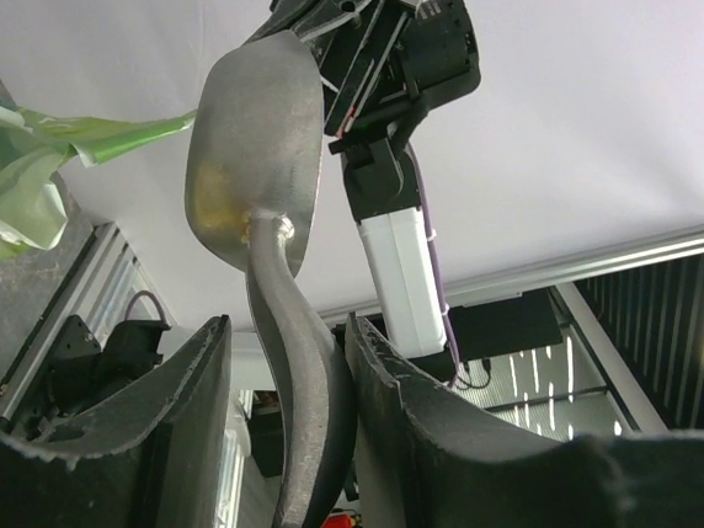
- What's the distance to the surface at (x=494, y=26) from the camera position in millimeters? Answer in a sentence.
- The surface at (x=494, y=26) has a depth from the camera of 689 millimetres.
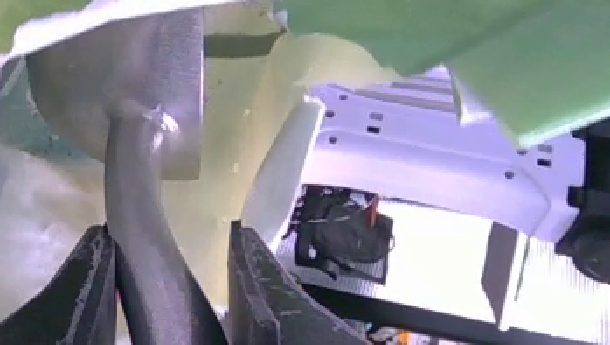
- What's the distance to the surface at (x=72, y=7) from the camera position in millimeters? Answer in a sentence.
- The surface at (x=72, y=7) has a depth from the camera of 114 millimetres.
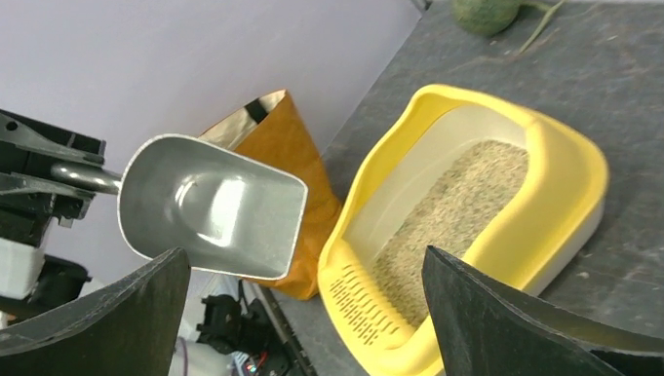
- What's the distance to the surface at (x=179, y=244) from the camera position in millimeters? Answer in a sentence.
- The surface at (x=179, y=244) has a depth from the camera of 278 millimetres.
